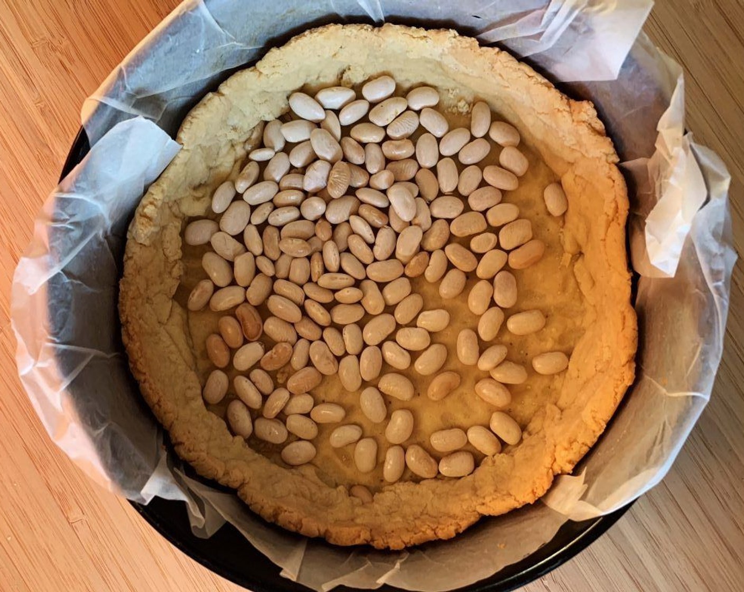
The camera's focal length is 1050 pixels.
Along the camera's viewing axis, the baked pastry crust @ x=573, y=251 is 484 millimeters out.
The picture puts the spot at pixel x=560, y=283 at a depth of 488 millimeters.
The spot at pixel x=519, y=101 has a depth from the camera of 478 millimeters.
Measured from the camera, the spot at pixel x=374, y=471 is 483 millimeters away.
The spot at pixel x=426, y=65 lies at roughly 484 millimeters from the camera.
